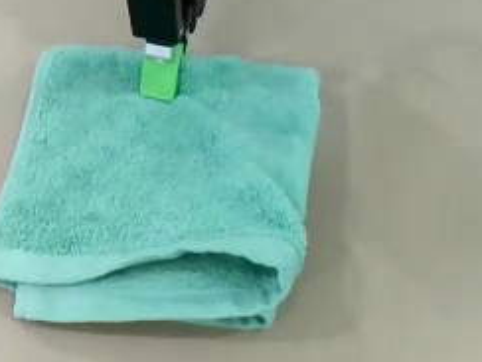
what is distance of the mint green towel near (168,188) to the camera Roughly 0.398 m.
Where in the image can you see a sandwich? No sandwich in view, so I can't say.
